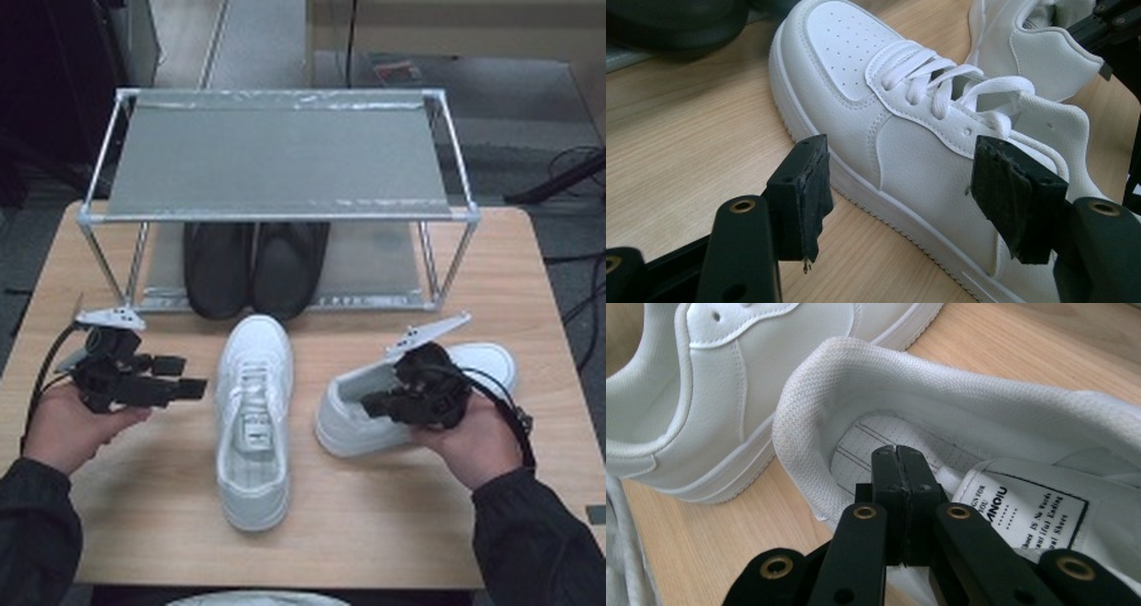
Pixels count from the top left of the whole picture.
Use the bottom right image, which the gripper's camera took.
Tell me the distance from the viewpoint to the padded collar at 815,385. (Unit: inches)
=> Around 4 inches.
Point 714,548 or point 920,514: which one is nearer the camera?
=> Point 920,514.
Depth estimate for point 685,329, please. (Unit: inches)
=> Around 5 inches.
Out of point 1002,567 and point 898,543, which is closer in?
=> Point 1002,567.
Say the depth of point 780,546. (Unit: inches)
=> Around 7 inches.
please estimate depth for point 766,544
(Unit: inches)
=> Around 7 inches.
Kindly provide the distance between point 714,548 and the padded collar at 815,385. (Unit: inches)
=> Around 7 inches.
